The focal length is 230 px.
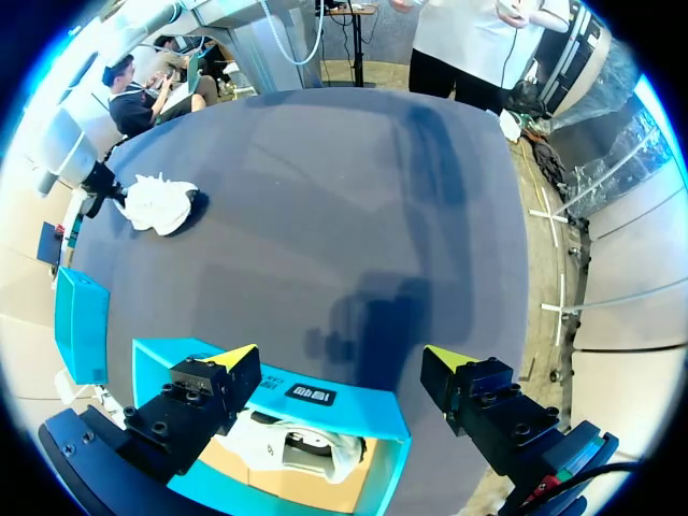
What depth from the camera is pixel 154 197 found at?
0.332 meters

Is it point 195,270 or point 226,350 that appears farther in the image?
point 195,270

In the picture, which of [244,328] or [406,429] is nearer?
[406,429]

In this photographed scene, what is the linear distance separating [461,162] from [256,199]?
1.335 feet

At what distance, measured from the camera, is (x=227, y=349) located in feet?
1.090

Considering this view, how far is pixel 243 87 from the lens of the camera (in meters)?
1.345

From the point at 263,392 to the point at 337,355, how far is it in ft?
0.425

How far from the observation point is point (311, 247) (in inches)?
14.18

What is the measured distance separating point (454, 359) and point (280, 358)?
0.974 ft

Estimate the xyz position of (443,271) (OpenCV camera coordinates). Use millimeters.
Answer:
(158, 13, 331)

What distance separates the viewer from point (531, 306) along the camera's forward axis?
96.5 cm

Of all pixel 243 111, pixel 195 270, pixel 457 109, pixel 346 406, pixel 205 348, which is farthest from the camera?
pixel 243 111

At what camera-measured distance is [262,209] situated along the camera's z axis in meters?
0.388

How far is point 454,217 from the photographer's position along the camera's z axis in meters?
0.350

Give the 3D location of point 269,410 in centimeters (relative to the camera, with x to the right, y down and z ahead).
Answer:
(-7.0, 14.2, 17.8)

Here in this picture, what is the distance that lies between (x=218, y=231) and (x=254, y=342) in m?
0.218

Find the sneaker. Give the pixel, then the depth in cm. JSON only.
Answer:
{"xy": [159, 204], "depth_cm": 33.5}

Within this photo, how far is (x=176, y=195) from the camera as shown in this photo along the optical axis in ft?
1.145
